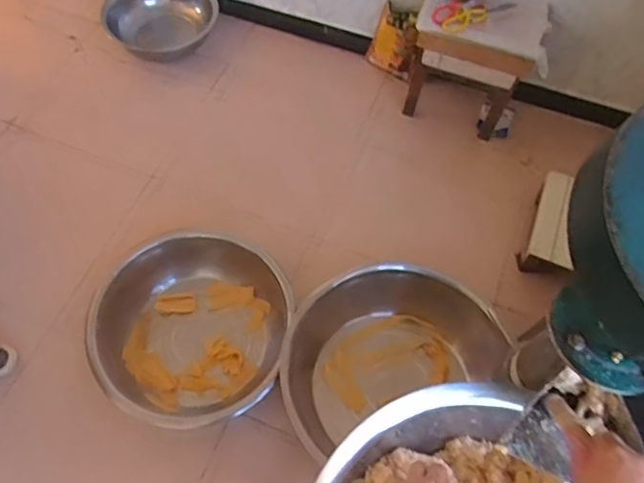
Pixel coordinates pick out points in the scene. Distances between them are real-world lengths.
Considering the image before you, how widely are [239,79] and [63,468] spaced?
1416 mm

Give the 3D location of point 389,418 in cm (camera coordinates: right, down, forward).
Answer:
(8.1, 21.6, 66.3)

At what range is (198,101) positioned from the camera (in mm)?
2007

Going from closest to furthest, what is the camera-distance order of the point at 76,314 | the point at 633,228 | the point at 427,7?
1. the point at 633,228
2. the point at 76,314
3. the point at 427,7

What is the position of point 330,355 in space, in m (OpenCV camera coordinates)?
(0.022, 0.313, 1.478)

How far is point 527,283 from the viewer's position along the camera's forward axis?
160.8 centimetres

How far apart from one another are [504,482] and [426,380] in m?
0.813

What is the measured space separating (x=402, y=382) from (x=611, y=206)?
1117mm

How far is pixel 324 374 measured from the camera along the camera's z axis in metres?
1.446

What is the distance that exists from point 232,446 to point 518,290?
0.936 m

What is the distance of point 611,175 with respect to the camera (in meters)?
0.438

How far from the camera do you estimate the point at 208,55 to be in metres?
1.970

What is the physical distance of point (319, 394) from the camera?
1.418 m

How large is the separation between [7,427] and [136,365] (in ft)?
1.192

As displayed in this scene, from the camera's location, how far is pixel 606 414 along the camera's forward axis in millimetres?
648

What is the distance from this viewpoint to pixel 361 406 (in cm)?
142.5

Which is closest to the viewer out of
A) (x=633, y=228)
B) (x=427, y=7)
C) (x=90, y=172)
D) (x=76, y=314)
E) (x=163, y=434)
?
(x=633, y=228)

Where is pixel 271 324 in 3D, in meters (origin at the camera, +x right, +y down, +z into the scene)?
(-0.140, 0.229, 1.470)

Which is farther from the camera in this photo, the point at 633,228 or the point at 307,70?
the point at 307,70

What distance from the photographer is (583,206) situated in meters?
0.451

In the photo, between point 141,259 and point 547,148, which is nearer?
point 141,259

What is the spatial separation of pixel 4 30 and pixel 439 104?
1721 mm
